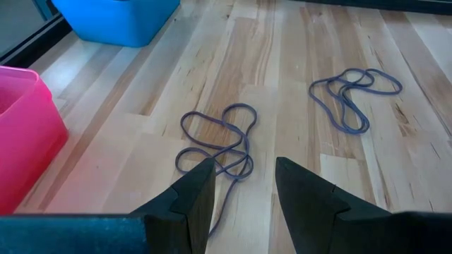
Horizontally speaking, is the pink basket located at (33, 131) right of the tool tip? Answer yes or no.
no

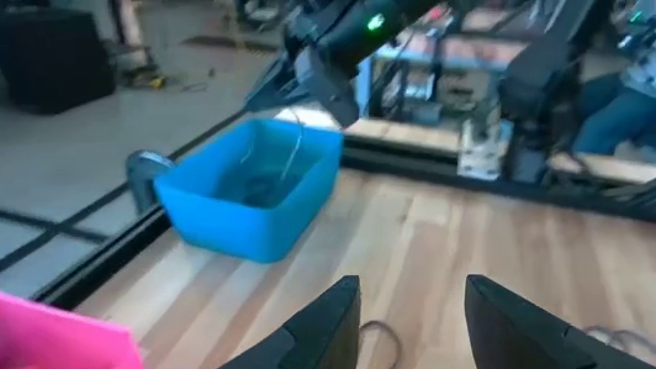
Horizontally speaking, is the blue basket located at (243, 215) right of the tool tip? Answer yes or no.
no

